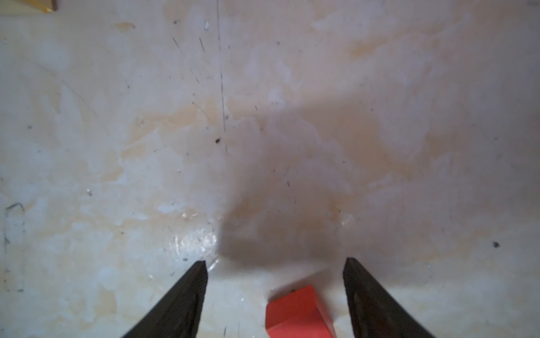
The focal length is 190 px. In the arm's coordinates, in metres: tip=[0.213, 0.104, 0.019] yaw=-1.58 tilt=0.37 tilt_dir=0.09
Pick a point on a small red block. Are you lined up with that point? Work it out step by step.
Small red block: at (298, 313)
Going straight down, the gripper lands at: (274, 257)
Error right in the picture ≈ 0.014 m
Error up in the picture ≈ -0.023 m
Picture right, in the arm's axes = (cos(yaw), sin(yaw)) = (cos(-1.58), sin(-1.58)) = (-0.009, -1.000)
Picture up, in the arm's axes = (-sin(yaw), cos(yaw)) = (1.000, -0.009)
Move = error right × picture right + error up × picture up = 0.014 × (-0.009, -1.000) + (-0.023) × (1.000, -0.009) = (-0.023, -0.014) m
New position = tip + move = (0.213, 0.104) + (-0.023, -0.014) = (0.190, 0.090) m
Length of the move = √((-0.023)² + (-0.014)²) = 0.027 m
Lined up (within 0.02 m)? 0.027 ≥ 0.02, so no
